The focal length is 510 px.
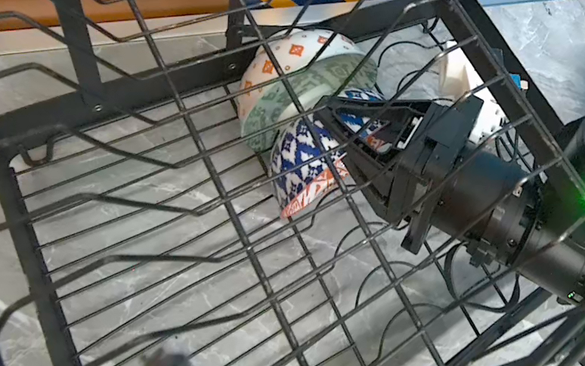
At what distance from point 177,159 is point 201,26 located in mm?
144

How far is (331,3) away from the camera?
56.6 centimetres

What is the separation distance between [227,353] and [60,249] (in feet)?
0.44

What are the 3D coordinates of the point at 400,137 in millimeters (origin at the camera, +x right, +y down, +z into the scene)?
(68, -27, 320)

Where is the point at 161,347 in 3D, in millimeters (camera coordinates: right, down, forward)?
(-80, 101, 413)

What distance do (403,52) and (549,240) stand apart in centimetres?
28.1

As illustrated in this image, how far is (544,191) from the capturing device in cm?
27.0

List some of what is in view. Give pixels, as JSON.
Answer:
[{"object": "black wire dish rack", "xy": [51, 150]}, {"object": "blue-white bowl", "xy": [302, 166]}]

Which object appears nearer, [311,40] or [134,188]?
[311,40]

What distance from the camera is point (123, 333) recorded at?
0.41 metres

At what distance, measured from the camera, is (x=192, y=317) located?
0.42m

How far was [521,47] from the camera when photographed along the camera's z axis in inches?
21.93

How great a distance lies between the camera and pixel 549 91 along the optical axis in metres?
0.54

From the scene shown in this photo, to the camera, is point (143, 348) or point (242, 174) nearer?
point (143, 348)

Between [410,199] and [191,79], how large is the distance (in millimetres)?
216

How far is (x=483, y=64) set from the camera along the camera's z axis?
0.758 ft

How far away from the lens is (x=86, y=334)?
41.4 cm

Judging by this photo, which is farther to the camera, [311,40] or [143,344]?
[143,344]
